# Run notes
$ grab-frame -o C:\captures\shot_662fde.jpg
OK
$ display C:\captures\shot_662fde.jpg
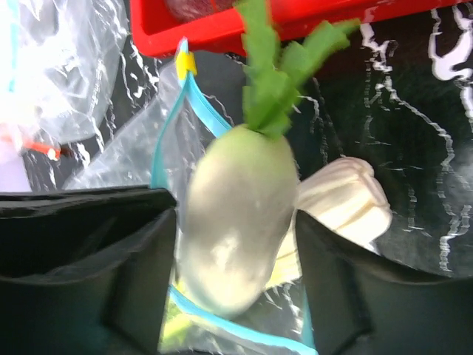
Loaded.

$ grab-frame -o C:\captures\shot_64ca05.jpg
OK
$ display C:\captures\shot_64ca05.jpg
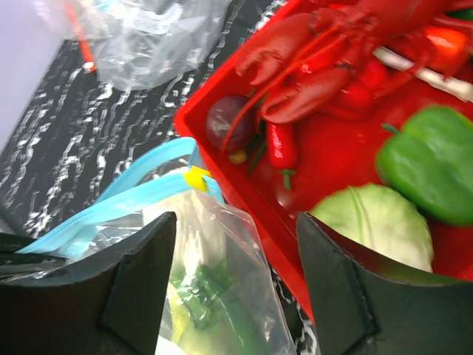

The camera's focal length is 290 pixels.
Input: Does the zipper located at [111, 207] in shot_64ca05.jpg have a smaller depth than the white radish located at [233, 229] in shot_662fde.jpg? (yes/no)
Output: no
